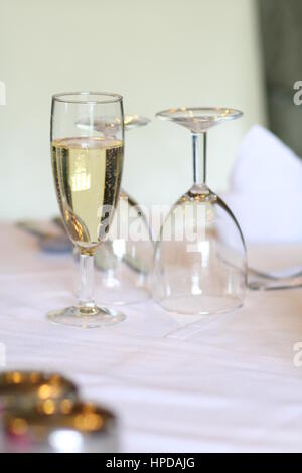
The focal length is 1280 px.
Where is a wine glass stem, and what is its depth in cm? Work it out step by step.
Location: (86, 283)
Opposite edges: (86, 254), (86, 311)
Span in pixels = 311 - 254 = 57 px
True span ≈ 4.4 cm
Distance from the camera = focal length × true span / span in pixels = 1280 × 4.4 / 57 = 98.8 cm
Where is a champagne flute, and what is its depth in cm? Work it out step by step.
Location: (87, 188)
Opposite edges: (87, 92), (87, 327)
Span in pixels = 327 - 92 = 235 px
True span ≈ 17.4 cm
Distance from the camera = focal length × true span / span in pixels = 1280 × 17.4 / 235 = 94.8 cm
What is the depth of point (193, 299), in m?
1.000
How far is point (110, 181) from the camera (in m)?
0.951
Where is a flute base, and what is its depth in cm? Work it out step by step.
Location: (86, 317)
Opposite edges: (47, 317), (125, 317)
Span in pixels = 125 - 47 = 78 px
True span ≈ 5.7 cm
Distance from the camera = focal length × true span / span in pixels = 1280 × 5.7 / 78 = 93.5 cm
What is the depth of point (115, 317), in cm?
95.3
